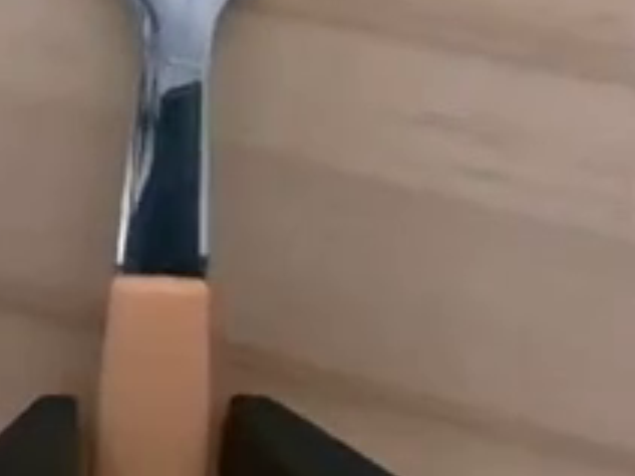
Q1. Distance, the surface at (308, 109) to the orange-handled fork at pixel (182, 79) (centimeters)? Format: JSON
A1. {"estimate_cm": 1.4}

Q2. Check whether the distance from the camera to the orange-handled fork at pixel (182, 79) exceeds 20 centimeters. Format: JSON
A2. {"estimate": false}

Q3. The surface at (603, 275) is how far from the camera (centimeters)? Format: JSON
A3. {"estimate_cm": 10.9}

